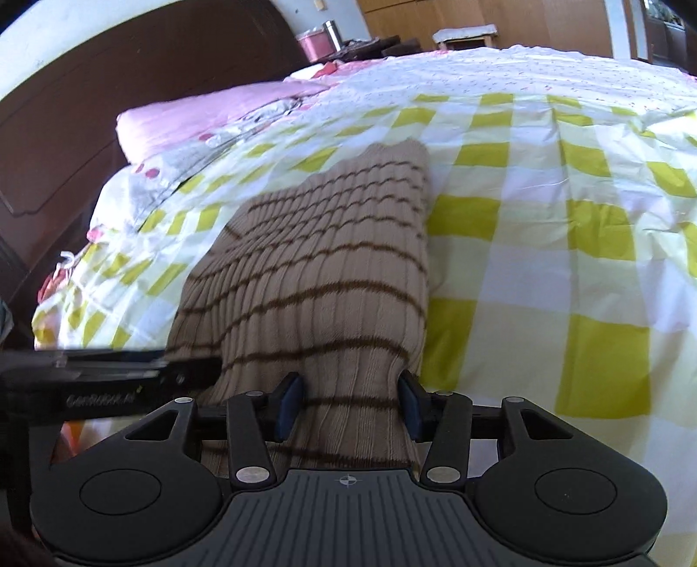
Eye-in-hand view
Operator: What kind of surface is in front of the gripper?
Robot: It is a bed covered with a patterned sheet.
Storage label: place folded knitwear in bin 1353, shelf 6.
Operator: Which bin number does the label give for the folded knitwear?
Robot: Bin 1353
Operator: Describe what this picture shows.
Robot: A black gripper is positioned at a brown striped piece of ribbed fabric standing on a bed with a yellow-and-white checked cover, with a pink pillow and a dark headboard behind it.
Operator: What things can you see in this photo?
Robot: There is a brown striped cloth, a checked bedsheet, a pink pillow, a dark wooden headboard and a black gripper.
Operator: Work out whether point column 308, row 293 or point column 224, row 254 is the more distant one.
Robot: point column 224, row 254
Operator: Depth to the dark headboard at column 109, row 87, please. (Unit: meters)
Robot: 0.645
